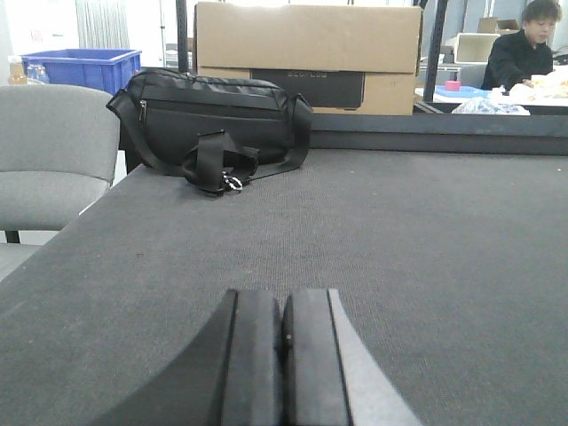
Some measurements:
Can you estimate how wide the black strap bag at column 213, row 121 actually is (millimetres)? 327
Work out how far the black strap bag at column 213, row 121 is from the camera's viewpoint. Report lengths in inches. 30.0
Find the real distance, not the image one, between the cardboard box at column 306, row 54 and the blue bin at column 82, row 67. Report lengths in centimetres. 83.2
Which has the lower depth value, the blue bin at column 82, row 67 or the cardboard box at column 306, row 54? cardboard box
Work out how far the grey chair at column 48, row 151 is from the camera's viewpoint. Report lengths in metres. 1.151
